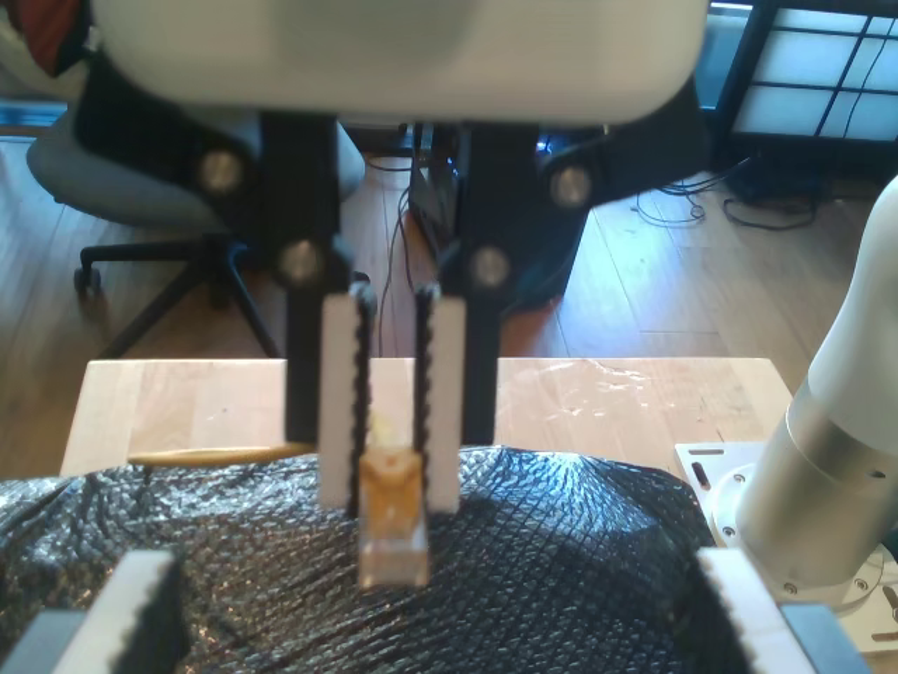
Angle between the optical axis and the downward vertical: 52°
